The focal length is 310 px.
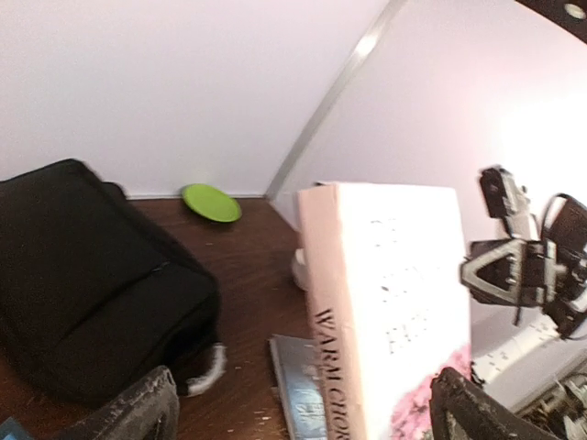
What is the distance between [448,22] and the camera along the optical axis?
26.01 inches

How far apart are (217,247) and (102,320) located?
0.36m

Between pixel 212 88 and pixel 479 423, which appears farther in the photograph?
pixel 212 88

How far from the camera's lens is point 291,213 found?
1008 millimetres

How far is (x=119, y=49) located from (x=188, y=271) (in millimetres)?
400

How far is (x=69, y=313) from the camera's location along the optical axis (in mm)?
290

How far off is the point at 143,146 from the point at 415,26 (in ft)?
2.59

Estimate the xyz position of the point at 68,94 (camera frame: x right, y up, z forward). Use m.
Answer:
(-0.397, 0.229, 0.388)

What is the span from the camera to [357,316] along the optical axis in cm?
15.3

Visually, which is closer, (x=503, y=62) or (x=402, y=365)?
(x=402, y=365)

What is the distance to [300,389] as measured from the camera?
448mm

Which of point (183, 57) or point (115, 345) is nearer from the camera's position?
point (115, 345)

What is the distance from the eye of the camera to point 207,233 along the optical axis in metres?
0.68

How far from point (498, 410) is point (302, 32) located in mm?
793

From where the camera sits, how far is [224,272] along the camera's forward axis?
606 millimetres

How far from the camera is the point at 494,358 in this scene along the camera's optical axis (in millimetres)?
491

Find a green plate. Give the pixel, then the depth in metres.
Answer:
(210, 202), 0.766 metres

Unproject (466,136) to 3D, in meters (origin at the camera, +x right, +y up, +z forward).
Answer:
(0.416, 0.236, 0.682)
